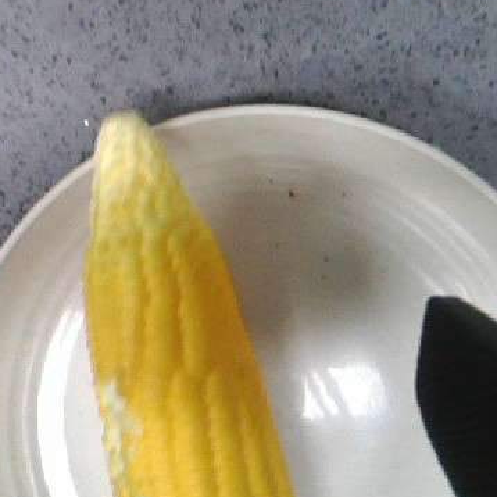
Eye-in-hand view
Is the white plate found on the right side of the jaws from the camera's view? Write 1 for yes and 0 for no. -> 1
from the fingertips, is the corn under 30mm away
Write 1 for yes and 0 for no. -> 0
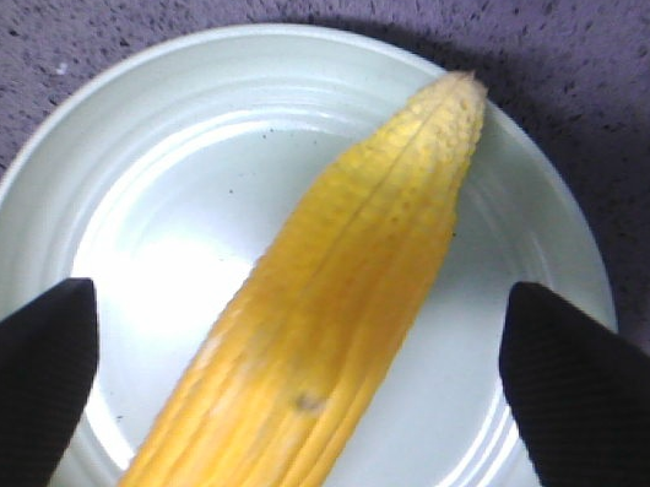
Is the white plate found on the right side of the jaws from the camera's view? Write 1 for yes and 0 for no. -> 0
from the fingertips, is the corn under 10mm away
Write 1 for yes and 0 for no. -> 0
